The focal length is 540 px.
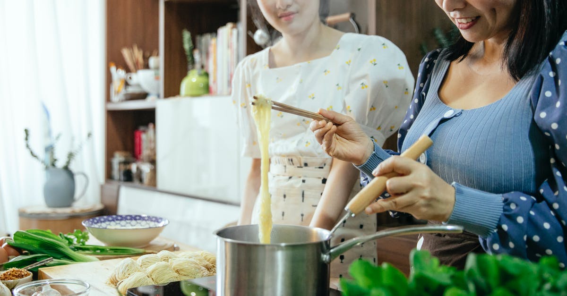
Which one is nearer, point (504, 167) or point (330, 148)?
point (504, 167)

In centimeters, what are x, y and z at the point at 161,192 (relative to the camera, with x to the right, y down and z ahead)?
(-67, 25, 295)

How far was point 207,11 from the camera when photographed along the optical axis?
3.13 m

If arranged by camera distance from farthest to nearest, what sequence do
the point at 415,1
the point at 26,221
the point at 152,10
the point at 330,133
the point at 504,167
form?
the point at 152,10
the point at 26,221
the point at 415,1
the point at 330,133
the point at 504,167

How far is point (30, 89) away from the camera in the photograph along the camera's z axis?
10.7ft

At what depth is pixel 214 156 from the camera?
104 inches

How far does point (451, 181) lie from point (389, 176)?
302 mm

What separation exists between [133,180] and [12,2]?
127 cm

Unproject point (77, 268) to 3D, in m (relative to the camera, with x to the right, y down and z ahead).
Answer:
(-0.48, 0.28, 1.25)

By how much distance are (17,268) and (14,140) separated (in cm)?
231

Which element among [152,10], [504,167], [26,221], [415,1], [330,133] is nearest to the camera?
[504,167]

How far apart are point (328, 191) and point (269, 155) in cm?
27

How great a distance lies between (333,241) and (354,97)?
0.45 metres

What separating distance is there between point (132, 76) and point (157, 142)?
0.47 metres

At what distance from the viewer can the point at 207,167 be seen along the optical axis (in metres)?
2.70

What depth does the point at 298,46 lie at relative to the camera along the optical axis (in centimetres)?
165

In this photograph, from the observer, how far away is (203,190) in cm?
272

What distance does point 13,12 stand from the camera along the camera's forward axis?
3199 millimetres

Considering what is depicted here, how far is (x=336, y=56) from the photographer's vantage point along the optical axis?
63.2 inches

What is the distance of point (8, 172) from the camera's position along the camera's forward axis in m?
3.21

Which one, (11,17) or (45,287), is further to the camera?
(11,17)

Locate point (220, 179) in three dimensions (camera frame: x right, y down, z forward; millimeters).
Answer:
(-305, 151, 2602)

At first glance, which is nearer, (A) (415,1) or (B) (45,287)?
(B) (45,287)
